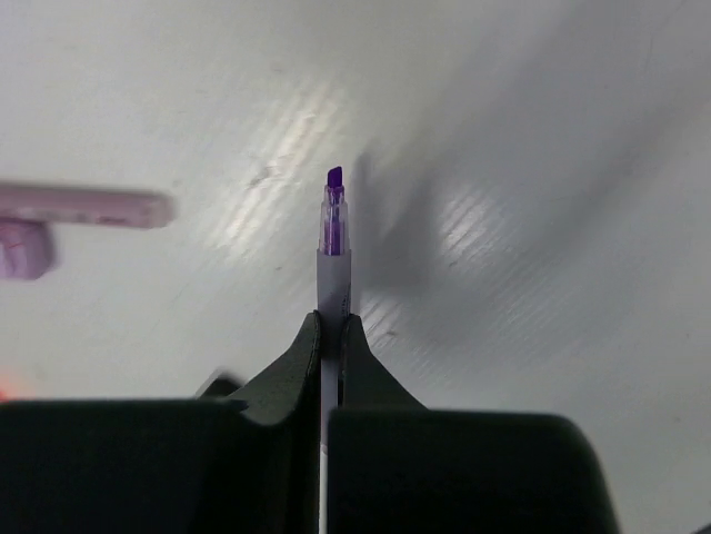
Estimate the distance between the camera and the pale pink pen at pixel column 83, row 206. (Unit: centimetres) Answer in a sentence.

Its depth is about 16.2 cm.

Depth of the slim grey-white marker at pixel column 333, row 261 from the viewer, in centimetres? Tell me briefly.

13.0 cm.

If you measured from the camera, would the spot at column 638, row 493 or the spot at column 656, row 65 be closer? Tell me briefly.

The spot at column 656, row 65.

